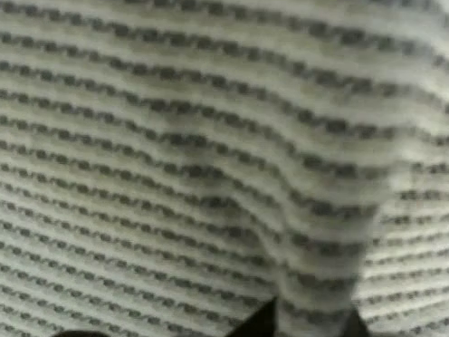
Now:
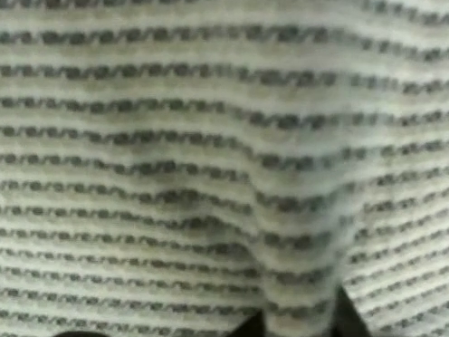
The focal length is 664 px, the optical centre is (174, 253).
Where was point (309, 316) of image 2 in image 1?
moved
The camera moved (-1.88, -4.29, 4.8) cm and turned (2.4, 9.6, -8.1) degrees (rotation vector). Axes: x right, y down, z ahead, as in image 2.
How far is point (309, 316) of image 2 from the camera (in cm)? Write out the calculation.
Same point in image 1: it moved, so can't triangulate
Depth ≈ 14.1 cm
